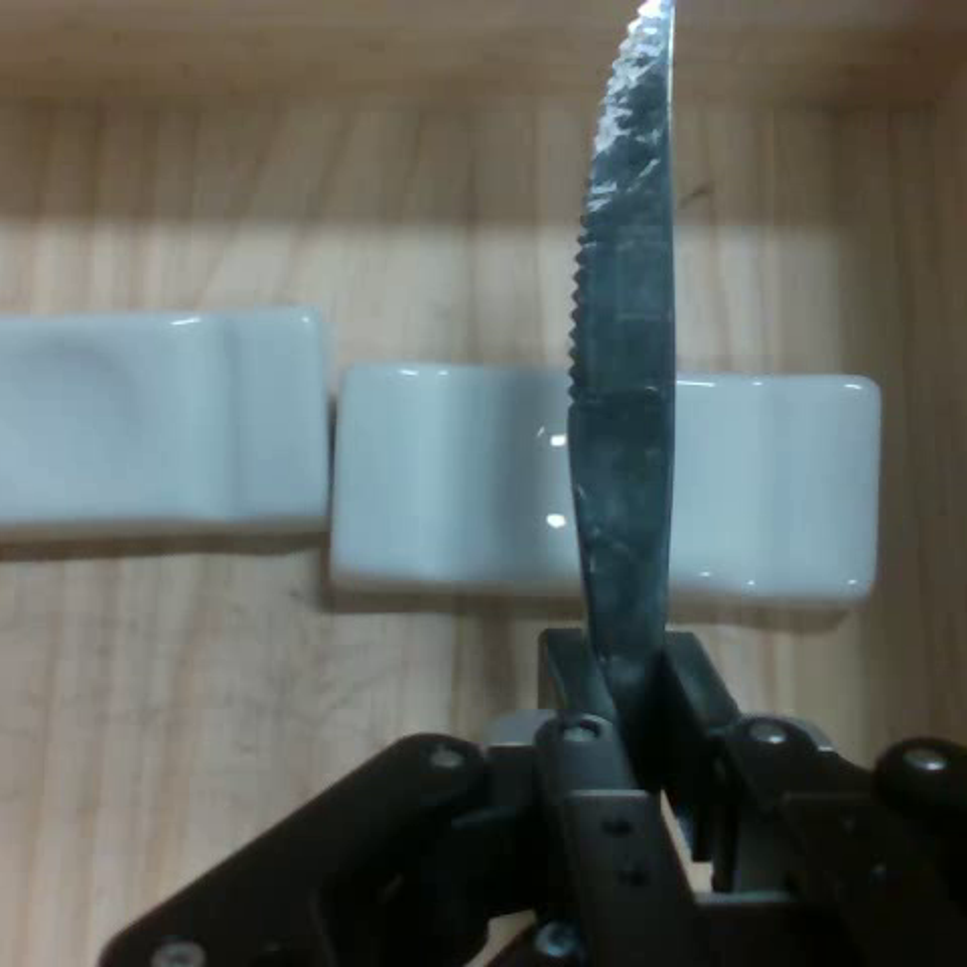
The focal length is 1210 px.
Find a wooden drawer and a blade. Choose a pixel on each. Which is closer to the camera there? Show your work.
Wooden drawer: at (27, 736), depth ~ 24.2 cm
Blade: at (623, 337), depth ~ 17.3 cm
Comparison: 17.3 < 24.2
Closer to the camera: blade
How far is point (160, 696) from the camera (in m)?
0.243
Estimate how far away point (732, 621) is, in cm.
24.3
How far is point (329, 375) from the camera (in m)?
0.257
